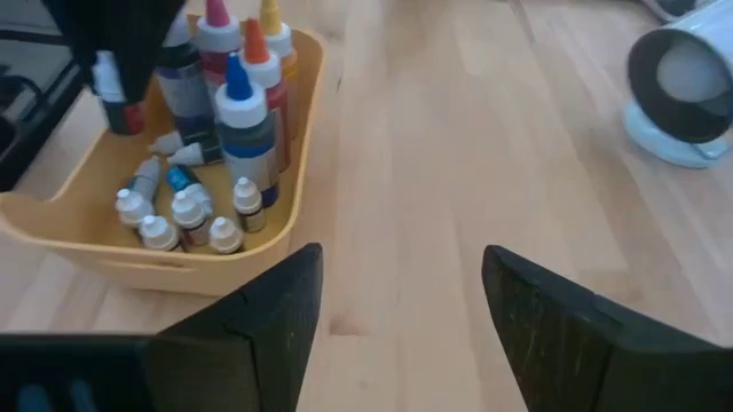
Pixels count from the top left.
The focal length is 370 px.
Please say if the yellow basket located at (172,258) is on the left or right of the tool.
Left, as far as I can tell.

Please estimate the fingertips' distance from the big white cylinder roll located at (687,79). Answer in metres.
I estimate 0.364 m.

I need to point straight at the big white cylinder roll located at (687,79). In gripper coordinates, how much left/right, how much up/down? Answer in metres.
You'd move 0.267 m to the right and 0.046 m up.

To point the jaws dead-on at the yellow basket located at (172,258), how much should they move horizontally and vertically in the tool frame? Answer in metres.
To center the yellow basket located at (172,258) on the tool axis, the gripper moves 0.098 m to the left and 0.024 m down.

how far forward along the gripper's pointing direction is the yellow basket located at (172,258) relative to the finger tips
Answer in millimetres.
Around 51 mm to go.

